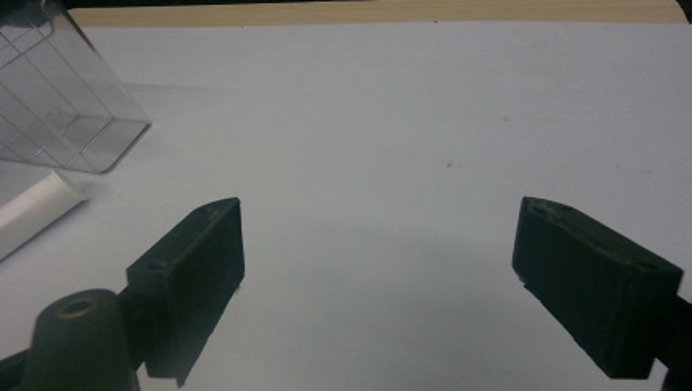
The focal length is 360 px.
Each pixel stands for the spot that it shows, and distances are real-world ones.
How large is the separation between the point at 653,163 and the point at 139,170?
0.317 metres

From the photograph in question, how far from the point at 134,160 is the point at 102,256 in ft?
0.268

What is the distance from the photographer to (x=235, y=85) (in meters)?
0.301

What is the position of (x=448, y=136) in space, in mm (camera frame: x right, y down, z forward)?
(64, -37, 223)

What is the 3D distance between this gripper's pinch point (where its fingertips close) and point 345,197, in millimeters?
94

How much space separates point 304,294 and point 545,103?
192 millimetres

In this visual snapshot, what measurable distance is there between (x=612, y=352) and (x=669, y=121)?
0.667 ft

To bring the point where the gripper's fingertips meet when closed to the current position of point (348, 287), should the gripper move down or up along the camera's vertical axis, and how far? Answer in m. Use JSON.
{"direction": "down", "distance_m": 0.038}

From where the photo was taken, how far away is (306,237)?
19.4 cm

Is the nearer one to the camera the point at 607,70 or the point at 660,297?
the point at 660,297

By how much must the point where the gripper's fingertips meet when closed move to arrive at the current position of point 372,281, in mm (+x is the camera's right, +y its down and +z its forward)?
(4, 35, 59)

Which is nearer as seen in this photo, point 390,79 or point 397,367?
point 397,367

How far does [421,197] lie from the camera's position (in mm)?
197

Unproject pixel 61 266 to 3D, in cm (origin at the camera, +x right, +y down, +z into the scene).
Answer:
(-16.9, 4.3, 21.0)

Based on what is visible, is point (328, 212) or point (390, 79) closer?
point (328, 212)

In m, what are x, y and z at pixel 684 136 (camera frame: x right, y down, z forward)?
(0.187, -0.033, 0.195)

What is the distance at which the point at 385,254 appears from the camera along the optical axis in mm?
179

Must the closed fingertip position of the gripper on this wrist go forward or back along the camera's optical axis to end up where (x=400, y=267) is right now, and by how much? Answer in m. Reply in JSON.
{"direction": "forward", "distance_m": 0.061}

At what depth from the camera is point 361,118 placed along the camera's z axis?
0.247 meters

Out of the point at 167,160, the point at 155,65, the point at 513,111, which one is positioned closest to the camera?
the point at 513,111

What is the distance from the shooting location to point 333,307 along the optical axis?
0.166 metres

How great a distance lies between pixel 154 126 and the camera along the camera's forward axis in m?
0.285

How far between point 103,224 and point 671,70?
1.241ft

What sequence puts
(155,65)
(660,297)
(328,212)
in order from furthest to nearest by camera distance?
(155,65) > (328,212) > (660,297)

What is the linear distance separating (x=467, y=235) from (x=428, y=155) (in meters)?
0.059

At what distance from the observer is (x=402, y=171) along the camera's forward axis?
0.211 m

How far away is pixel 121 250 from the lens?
210 mm
